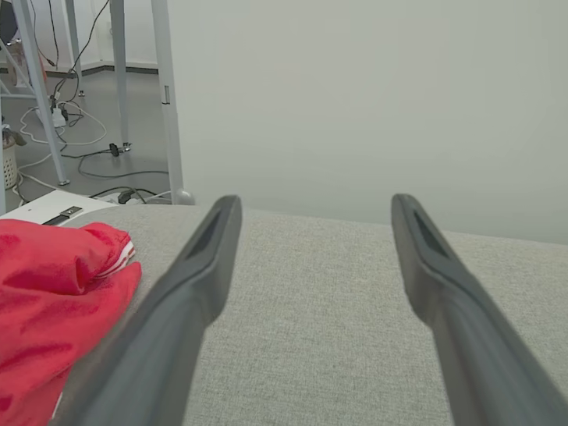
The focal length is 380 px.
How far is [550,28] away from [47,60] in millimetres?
2867

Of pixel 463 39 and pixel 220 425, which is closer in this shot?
pixel 220 425

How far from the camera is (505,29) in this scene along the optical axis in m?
0.517

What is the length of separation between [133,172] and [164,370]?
1.507 meters

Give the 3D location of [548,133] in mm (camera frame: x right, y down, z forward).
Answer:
(423, -127, 575)

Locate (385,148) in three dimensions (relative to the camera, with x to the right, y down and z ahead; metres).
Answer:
(0.176, -0.112, 0.647)

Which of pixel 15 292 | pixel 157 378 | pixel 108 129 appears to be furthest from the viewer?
pixel 108 129

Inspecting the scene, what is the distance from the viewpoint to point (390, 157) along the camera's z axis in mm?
653

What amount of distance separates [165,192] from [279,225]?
0.922m

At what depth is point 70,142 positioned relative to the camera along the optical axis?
1.697 meters

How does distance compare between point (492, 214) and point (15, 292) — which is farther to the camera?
point (492, 214)

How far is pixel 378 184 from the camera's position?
68.4cm

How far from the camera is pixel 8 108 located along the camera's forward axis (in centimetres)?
212.0

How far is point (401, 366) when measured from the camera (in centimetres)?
28.5

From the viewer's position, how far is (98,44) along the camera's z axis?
284.9 cm

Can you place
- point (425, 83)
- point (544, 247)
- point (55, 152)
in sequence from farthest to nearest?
point (55, 152), point (425, 83), point (544, 247)

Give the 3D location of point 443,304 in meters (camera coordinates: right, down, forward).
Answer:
(0.030, 0.017, 0.073)

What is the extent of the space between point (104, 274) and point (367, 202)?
1.595ft

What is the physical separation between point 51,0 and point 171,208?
2.640 meters

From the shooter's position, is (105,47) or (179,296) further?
(105,47)

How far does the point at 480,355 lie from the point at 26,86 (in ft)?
9.541

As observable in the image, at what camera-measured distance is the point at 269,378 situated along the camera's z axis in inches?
10.89

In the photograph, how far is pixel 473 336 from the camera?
0.065 m
